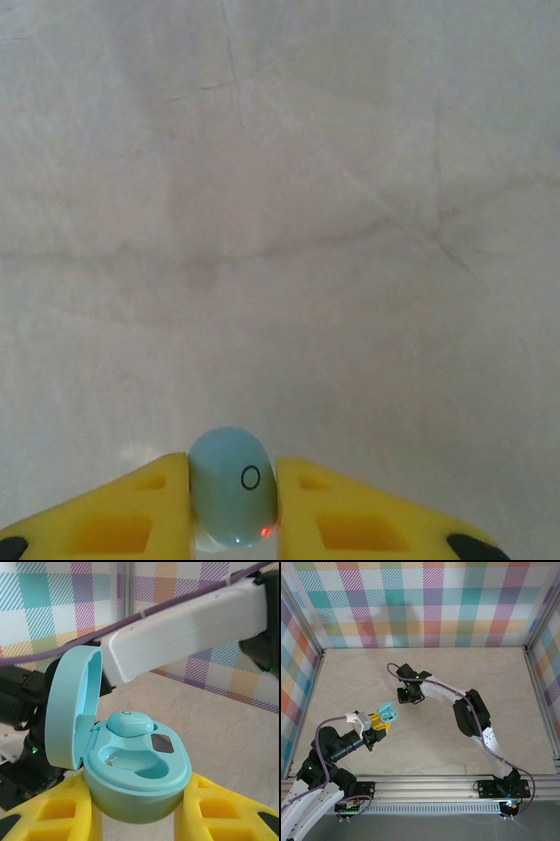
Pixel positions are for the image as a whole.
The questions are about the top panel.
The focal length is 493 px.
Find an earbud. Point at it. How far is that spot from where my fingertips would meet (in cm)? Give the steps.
Where the fingertips would meet: at (234, 484), depth ≈ 9.3 cm
Earbud: at (233, 504), depth ≈ 8.2 cm
Ahead = object depth − fingertip depth = 8.2 − 9.3 = -1.1 cm
Right of the fingertips ≈ 0.0 cm
Down from the fingertips ≈ -0.1 cm
Total distance = √(ahead² + right² + down²) = √((-1.1)² + 0.0² + (-0.1)²) = 1.1 cm
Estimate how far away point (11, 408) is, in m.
0.138
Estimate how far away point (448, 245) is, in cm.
9.7
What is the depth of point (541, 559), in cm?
9.9
